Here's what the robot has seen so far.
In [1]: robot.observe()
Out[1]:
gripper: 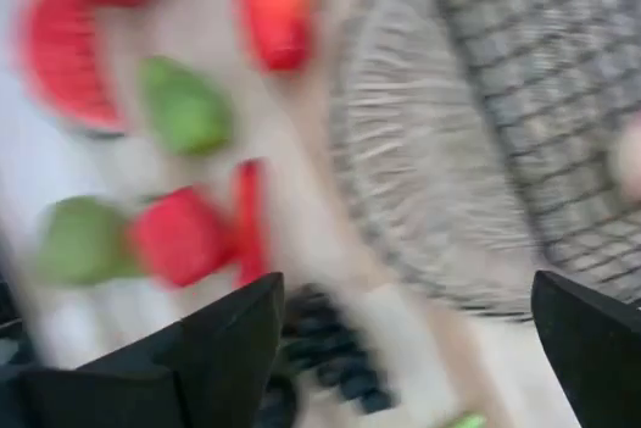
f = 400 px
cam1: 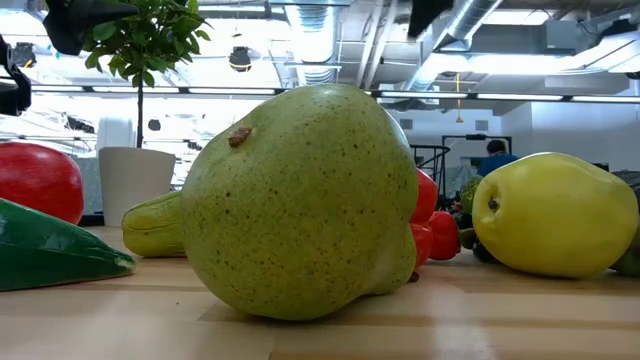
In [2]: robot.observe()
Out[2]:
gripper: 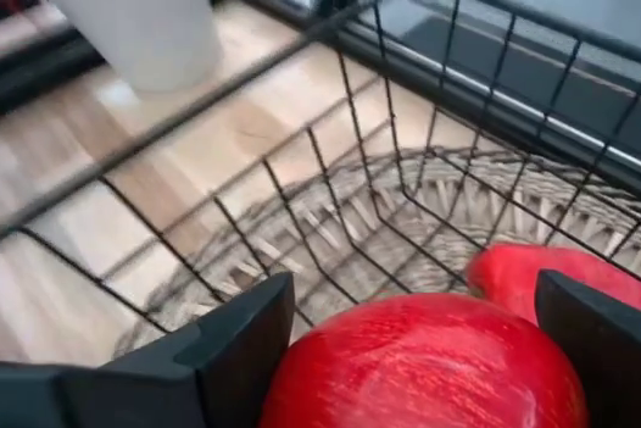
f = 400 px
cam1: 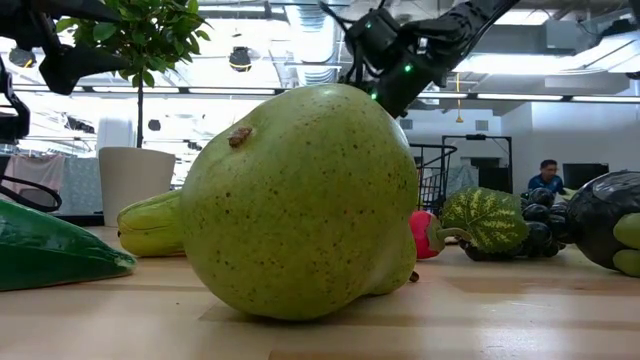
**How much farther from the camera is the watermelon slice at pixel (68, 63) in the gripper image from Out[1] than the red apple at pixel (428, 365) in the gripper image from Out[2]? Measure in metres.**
0.308 meters

